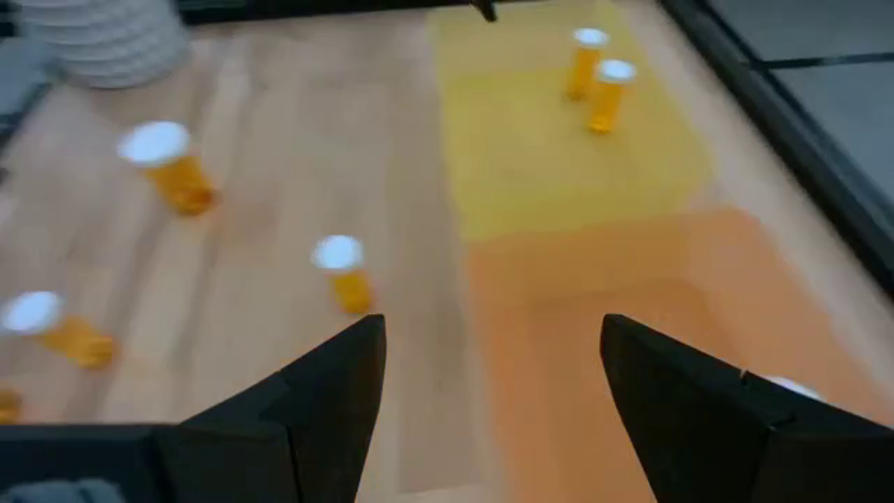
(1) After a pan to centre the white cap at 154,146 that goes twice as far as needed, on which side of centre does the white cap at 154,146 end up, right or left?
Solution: right
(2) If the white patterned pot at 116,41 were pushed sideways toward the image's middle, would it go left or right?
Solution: right
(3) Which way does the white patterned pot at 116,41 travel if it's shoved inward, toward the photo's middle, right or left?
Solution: right
